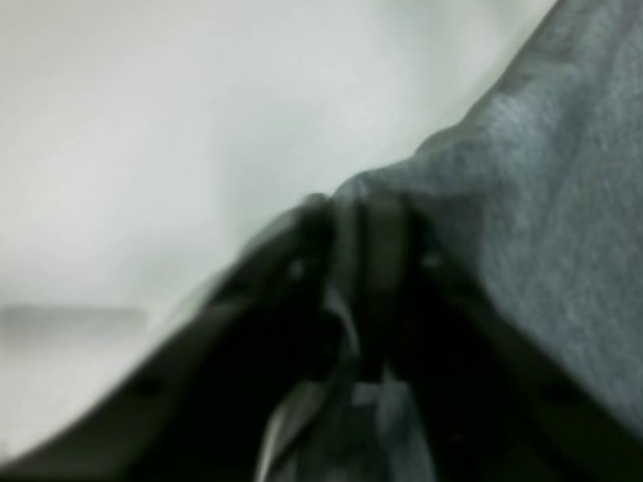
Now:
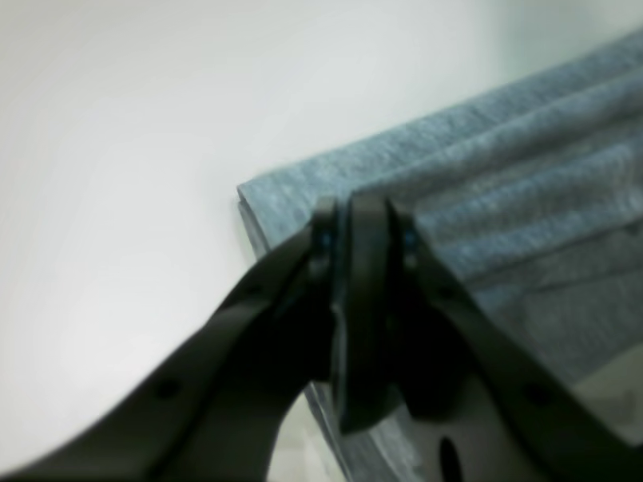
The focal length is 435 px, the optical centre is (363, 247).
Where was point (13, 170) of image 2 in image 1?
out of view
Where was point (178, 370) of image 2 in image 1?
on the gripper
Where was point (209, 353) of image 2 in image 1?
on the gripper
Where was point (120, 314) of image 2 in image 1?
out of view
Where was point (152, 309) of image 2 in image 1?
out of view
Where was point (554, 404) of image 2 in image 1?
on the gripper
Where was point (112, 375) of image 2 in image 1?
out of view
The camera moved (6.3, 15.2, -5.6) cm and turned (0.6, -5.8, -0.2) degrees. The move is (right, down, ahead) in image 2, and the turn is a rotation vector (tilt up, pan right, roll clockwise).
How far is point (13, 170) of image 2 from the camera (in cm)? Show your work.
Match in image 1: out of view, so can't triangulate
Depth by eye ≈ 18.8 cm
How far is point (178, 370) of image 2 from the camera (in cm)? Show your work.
Match in image 1: it moves with the camera, so can't triangulate
Depth by eye ≈ 6.6 cm
